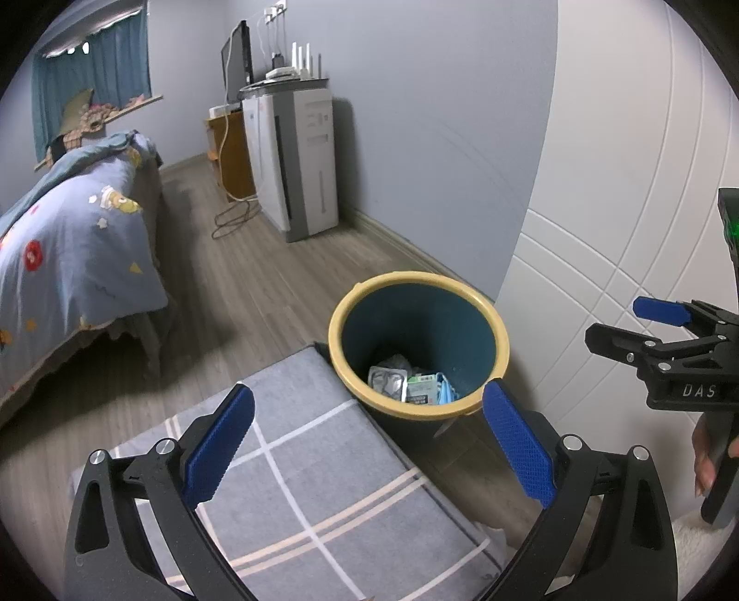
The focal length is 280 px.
How far from the grey checked cushion near (323, 485) is the spot at pixel (158, 125)?
129.0 inches
Tell me if the blue face mask near (446, 392) is farther away than the grey checked cushion near (323, 485). (Y/N)
Y
Judge whether the small green-and-white box near (421, 388) lies more than 40 inches away from the camera. (Y/N)
N
